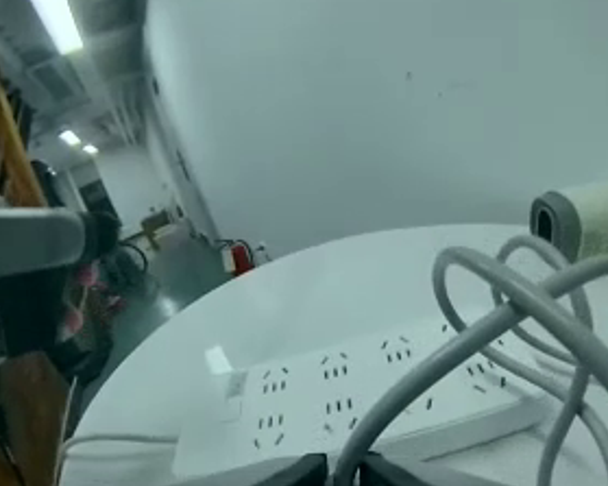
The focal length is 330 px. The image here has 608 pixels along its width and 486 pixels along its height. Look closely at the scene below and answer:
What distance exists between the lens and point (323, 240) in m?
1.007

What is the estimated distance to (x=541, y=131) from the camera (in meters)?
0.327

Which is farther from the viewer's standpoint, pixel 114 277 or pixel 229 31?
pixel 114 277

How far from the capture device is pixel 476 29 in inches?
13.82

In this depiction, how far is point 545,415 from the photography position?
0.441 feet

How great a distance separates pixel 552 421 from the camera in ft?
0.435

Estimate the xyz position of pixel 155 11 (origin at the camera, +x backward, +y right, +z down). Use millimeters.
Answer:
(-1876, -976, -1497)

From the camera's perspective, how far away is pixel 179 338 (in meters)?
0.378

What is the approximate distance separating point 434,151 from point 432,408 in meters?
0.442

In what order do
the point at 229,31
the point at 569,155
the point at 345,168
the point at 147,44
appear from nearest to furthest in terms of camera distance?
1. the point at 569,155
2. the point at 345,168
3. the point at 229,31
4. the point at 147,44

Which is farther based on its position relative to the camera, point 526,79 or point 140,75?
point 140,75

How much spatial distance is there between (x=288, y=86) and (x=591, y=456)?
0.911 m

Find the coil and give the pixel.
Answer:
(606,354)

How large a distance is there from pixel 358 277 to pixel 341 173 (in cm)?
45.6

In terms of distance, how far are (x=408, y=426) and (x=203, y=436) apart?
0.126 m

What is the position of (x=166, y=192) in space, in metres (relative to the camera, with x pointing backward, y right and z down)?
(-4.063, -1.727, -0.647)

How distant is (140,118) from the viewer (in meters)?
3.718

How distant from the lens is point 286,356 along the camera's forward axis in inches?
11.12

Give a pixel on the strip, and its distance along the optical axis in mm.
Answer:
[367,378], 186 mm
